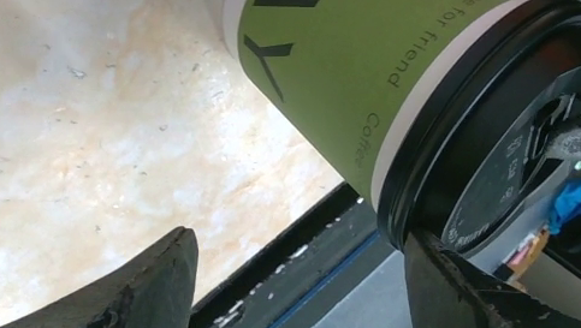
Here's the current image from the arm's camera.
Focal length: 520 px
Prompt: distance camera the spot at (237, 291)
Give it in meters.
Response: Its depth is about 0.346 meters.

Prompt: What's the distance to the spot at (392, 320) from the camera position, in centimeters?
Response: It's about 60.5 centimeters away.

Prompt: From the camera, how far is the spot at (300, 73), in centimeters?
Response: Roughly 16.8 centimeters.

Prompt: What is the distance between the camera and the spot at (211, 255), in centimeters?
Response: The camera is 29.4 centimeters from the spot at (211, 255).

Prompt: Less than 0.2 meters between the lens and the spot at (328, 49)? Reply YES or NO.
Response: YES.

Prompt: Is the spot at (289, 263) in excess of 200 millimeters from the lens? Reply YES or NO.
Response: YES.

